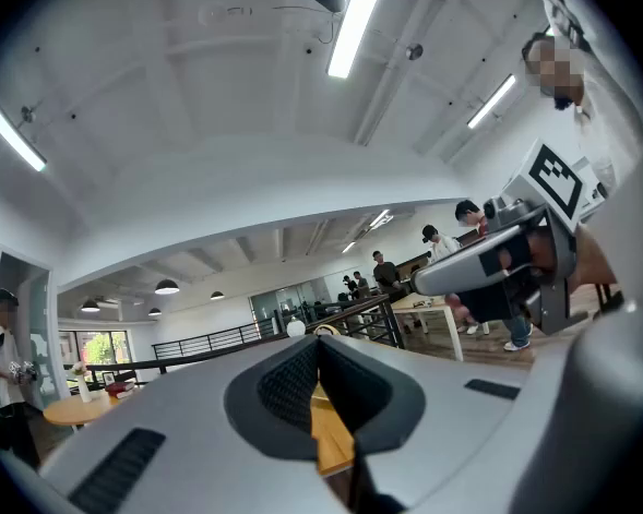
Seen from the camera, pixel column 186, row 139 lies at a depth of 65.6 in.
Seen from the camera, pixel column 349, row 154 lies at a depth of 95.2 in.
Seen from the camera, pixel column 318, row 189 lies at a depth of 80.1 in.
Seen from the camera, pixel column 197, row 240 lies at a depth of 59.8 in.
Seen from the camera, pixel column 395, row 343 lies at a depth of 69.6 in.
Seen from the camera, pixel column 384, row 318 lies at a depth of 72.8 in.
